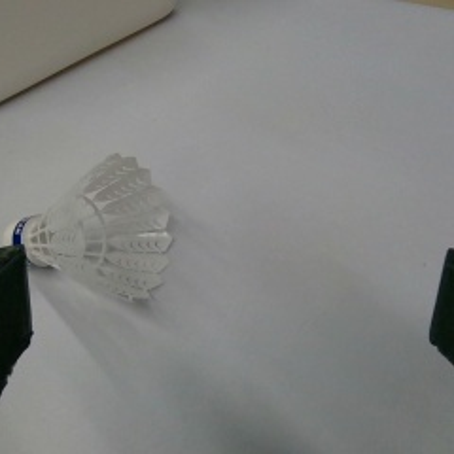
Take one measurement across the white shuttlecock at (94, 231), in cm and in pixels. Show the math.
Real size ≈ 5.3 cm
Edges: (68, 194), (140, 298)
Apparent size = sqrt((140 - 68)^2 + (298 - 194)^2) = 126 px
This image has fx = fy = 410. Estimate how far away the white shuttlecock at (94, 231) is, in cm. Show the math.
Depth = focal length * real size / apparent size = 410 * 5.3 / 126 = 17.2 cm
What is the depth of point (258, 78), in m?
0.290
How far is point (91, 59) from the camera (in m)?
0.355
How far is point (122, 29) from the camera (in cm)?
35.6
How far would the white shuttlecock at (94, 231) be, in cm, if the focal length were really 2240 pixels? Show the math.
Depth = focal length * real size / apparent size = 2240 * 5.3 / 126 = 94.2 cm
